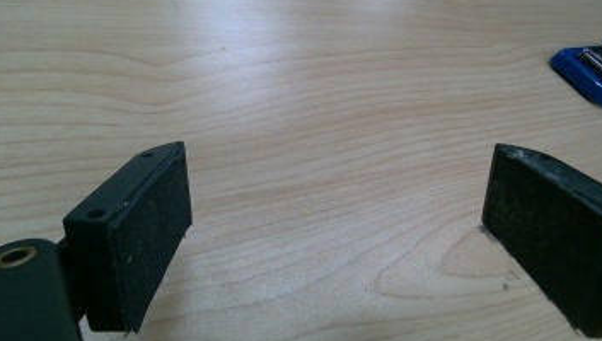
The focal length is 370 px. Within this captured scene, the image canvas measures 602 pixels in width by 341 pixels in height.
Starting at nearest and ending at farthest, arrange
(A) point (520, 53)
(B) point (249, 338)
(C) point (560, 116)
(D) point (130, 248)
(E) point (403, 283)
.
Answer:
(D) point (130, 248) < (B) point (249, 338) < (E) point (403, 283) < (C) point (560, 116) < (A) point (520, 53)

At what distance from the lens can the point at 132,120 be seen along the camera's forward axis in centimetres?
14.0

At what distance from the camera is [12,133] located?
125mm

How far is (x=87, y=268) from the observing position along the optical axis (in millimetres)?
63

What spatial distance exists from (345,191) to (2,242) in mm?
110

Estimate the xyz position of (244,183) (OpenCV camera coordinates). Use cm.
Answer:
(-2.1, 0.5, 13.6)

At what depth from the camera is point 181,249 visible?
11.6cm

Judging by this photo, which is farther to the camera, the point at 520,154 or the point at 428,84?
the point at 428,84

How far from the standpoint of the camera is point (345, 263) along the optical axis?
126mm

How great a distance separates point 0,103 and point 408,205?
15.6cm

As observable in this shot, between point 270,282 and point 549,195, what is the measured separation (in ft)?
0.26

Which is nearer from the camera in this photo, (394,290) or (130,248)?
(130,248)

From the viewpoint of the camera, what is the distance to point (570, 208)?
0.232ft

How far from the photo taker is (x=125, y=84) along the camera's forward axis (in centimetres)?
15.1

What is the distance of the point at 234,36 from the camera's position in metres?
0.19

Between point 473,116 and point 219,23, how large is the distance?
143 millimetres

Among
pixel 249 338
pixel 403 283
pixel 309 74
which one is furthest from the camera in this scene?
pixel 309 74

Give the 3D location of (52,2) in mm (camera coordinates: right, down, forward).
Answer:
(-118, -79, 170)

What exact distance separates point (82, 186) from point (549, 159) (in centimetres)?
13.3

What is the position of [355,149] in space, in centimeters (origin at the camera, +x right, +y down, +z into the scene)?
(2.3, -0.9, 16.0)

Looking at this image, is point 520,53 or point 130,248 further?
point 520,53

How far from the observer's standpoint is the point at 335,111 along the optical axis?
0.562 feet

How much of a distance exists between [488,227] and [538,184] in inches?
0.86
